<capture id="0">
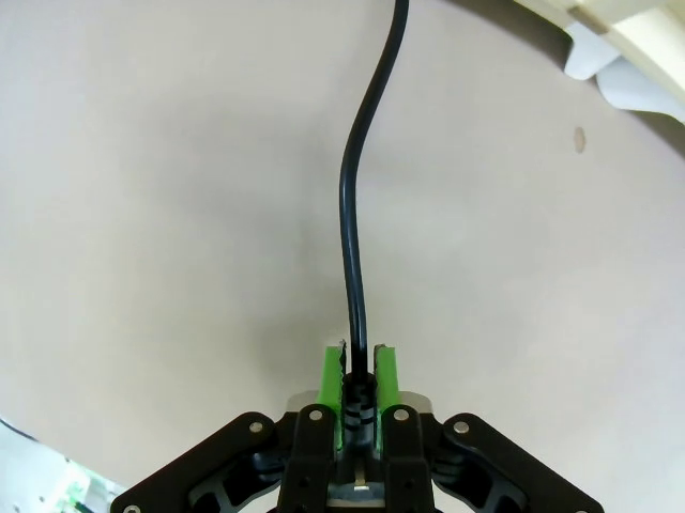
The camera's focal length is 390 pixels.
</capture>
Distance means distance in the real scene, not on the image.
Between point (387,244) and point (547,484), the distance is 154 millimetres.
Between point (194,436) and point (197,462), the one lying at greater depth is point (194,436).
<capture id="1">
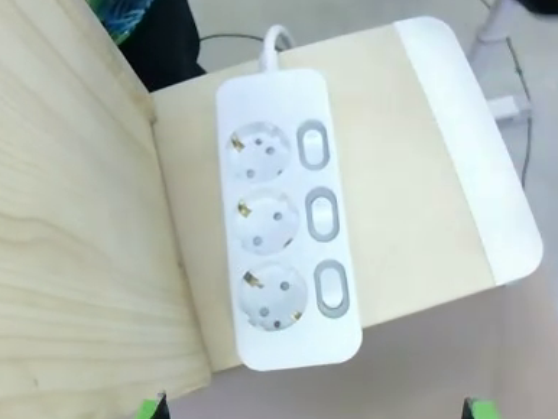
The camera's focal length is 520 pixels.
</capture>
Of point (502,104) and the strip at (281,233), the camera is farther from point (502,104).
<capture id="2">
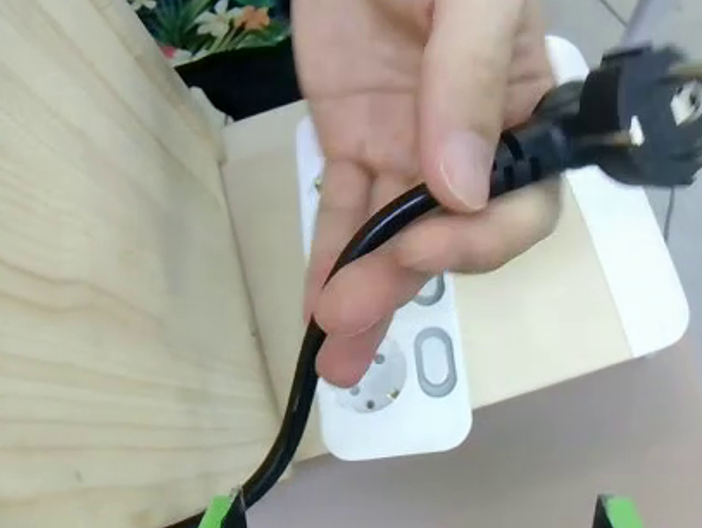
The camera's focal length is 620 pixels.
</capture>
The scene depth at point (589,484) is 337 millimetres.
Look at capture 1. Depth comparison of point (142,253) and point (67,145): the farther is point (142,253).
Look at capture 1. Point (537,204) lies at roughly 1280 millimetres from the camera.
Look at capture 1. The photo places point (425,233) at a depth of 325 millimetres.
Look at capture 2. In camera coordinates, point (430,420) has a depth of 272 millimetres.
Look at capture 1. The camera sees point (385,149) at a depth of 342 millimetres.
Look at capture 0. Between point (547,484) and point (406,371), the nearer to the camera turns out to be point (547,484).
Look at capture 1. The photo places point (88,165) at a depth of 210 millimetres.
